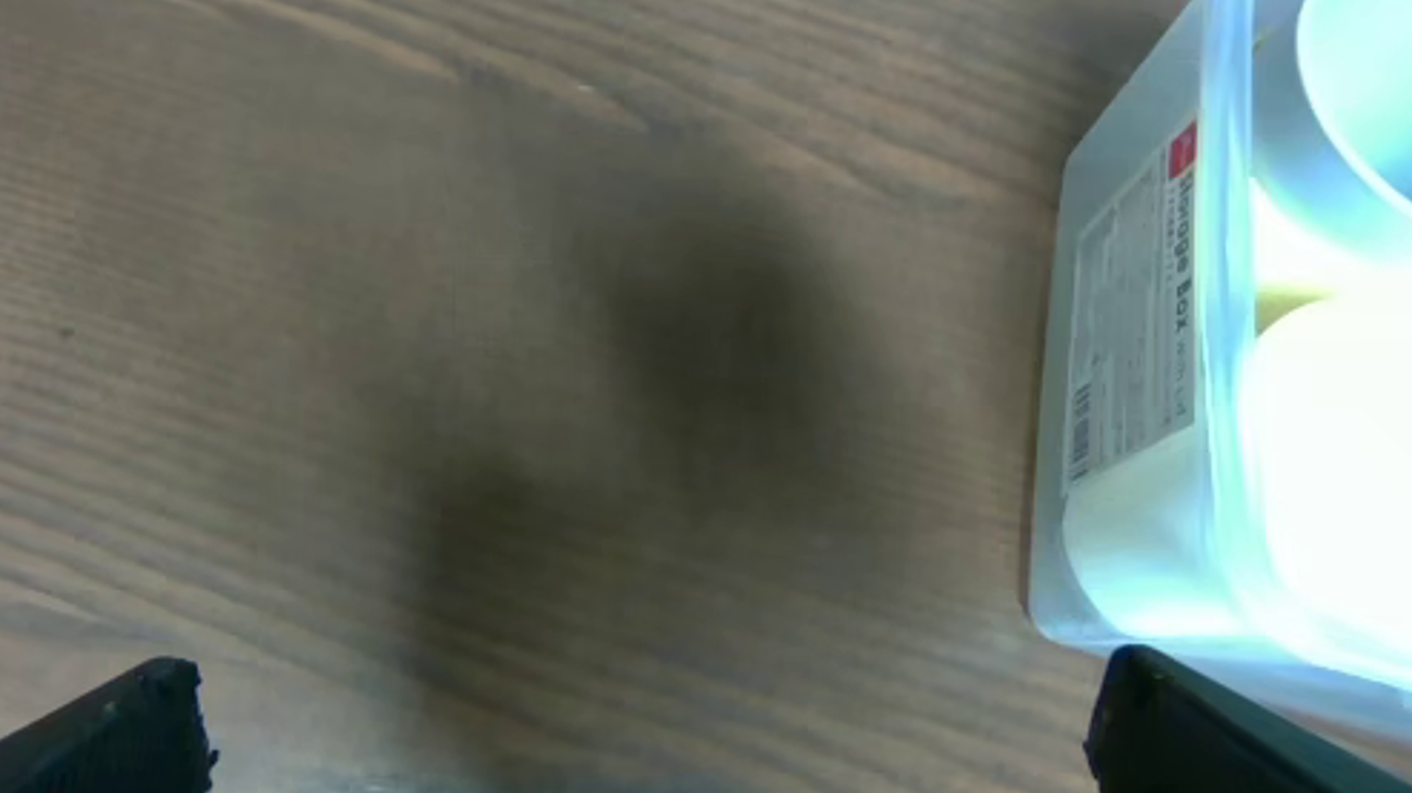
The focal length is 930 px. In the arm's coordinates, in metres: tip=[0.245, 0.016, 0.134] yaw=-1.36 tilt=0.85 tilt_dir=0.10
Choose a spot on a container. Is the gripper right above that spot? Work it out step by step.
Container: at (1149, 571)
Going straight down, the gripper lands at: (548, 728)
Error right in the picture ≈ 0.128 m
Error up in the picture ≈ 0.032 m
Picture right, in the arm's axes = (cos(yaw), sin(yaw)) = (cos(-1.36), sin(-1.36)) = (0.209, -0.978)
Picture up, in the arm's axes = (-sin(yaw), cos(yaw)) = (0.978, 0.209)
Move = error right × picture right + error up × picture up = 0.128 × (0.209, -0.978) + 0.032 × (0.978, 0.209) = (0.058, -0.118) m
New position = tip + move = (0.245, 0.016) + (0.058, -0.118) = (0.303, -0.102) m
Length of the move = √(0.058² + (-0.118)²) = 0.131 m
Lined up (within 0.02 m)? 0.131 ≥ 0.02, so no
